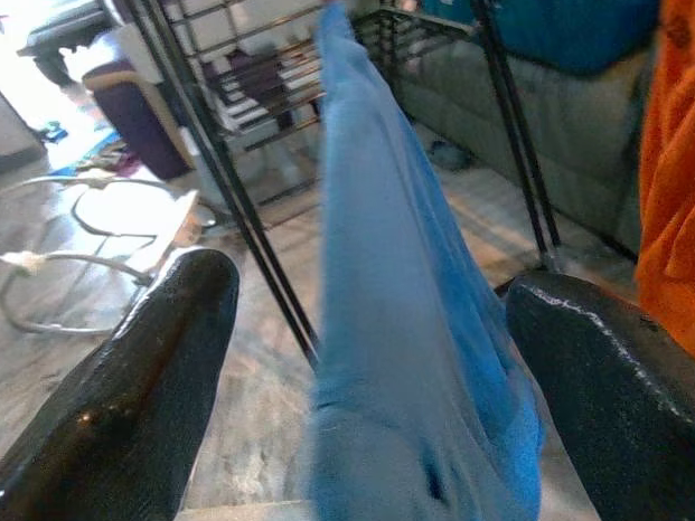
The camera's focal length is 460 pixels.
**Tell me the distance from the viewpoint to the point at column 86, row 365.**
0.063 m

**Camera-to-point at column 362, row 102 range?**
0.246 m

**Compute the depth of the point at column 589, row 325 in camera coordinates.**
0.075 m

**how far away is the point at column 85, row 414 from the camera in this shot**
0.056 m

**depth from camera for the point at column 184, row 409**
0.072 m

**Is the separation between the point at column 182, row 303 and the camera under 0.03 m? (Y/N)**
N

